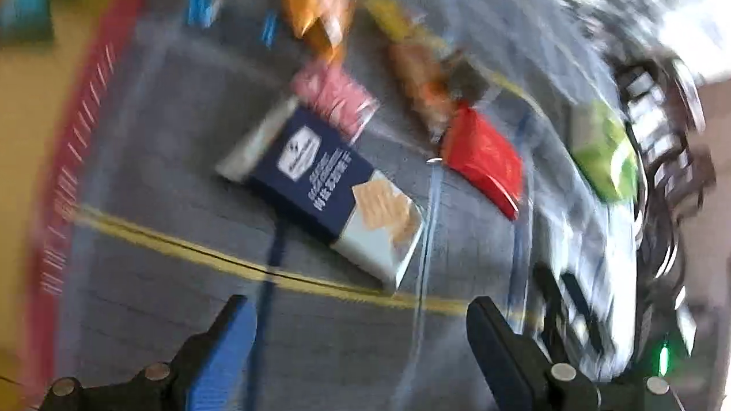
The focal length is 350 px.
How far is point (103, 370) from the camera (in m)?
0.128
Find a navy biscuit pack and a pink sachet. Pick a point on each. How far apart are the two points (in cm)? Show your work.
Navy biscuit pack: at (326, 189), depth ≈ 19.4 cm
Pink sachet: at (332, 91), depth ≈ 19.8 cm
Offset in the image plane ≈ 5.8 cm
Depth offset = 19.8 − 19.4 = 0.4 cm
Total distance = √(offset in the image plane² + depth offset²) = √(5.8² + 0.4²) = 5.8 cm
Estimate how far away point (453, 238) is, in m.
0.260
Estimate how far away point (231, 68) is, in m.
0.191
